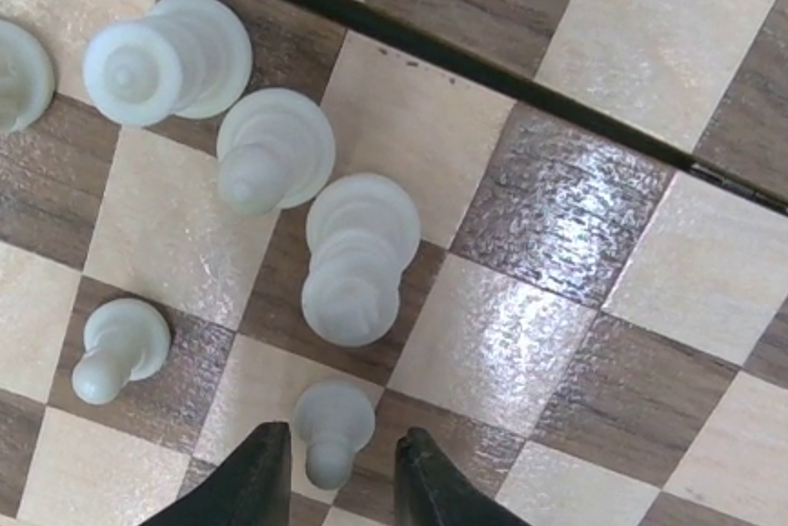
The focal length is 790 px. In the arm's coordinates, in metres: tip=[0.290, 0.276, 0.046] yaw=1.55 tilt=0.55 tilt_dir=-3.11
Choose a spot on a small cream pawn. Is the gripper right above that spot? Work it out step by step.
Small cream pawn: pixel (335, 419)
Where the gripper would land: (336, 442)
Error right in the image ≈ 0.000 m
Error up in the image ≈ 0.004 m
Image right, in the arm's axes = (cos(yaw), sin(yaw)) = (cos(1.55), sin(1.55)) = (0.021, 1.000)
Image up, in the arm's axes = (-sin(yaw), cos(yaw)) = (-1.000, 0.021)
Move = error right * image right + error up * image up = 0.000 * (0.021, 1.000) + 0.004 * (-1.000, 0.021) = (-0.004, 0.000) m
New position = tip + move = (0.290, 0.276) + (-0.004, 0.000) = (0.286, 0.276) m
Length of the move = sqrt((-0.004)^2 + 0.000^2) = 0.004 m
Lined up (within 0.02 m)? 0.004 < 0.02, so yes
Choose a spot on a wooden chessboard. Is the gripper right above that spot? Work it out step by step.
Wooden chessboard: pixel (719, 264)
Where the gripper would land: (336, 442)
Error right in the image ≈ 0.069 m
Error up in the image ≈ 0.033 m
Image right, in the arm's axes = (cos(yaw), sin(yaw)) = (cos(1.55), sin(1.55)) = (0.021, 1.000)
Image up, in the arm's axes = (-sin(yaw), cos(yaw)) = (-1.000, 0.021)
Move = error right * image right + error up * image up = 0.069 * (0.021, 1.000) + 0.033 * (-1.000, 0.021) = (-0.032, 0.070) m
New position = tip + move = (0.290, 0.276) + (-0.032, 0.070) = (0.258, 0.346) m
Length of the move = sqrt((-0.032)^2 + 0.070^2) = 0.077 m
Lined up (within 0.02 m)? 0.077 >= 0.02, so no
